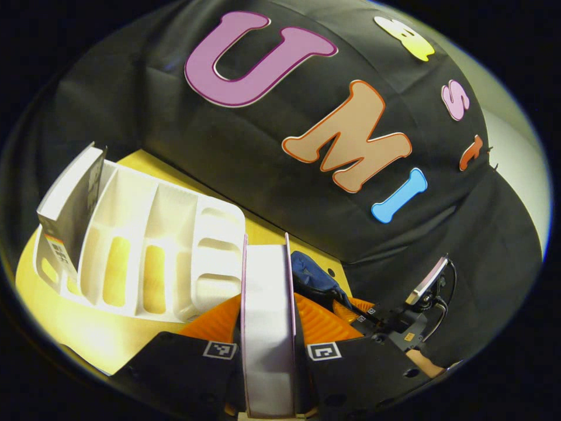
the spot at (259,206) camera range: 0.63 meters
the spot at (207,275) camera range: 0.27 meters
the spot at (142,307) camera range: 0.24 meters
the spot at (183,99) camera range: 0.34 meters
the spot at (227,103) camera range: 0.35 meters
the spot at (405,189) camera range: 0.58 meters
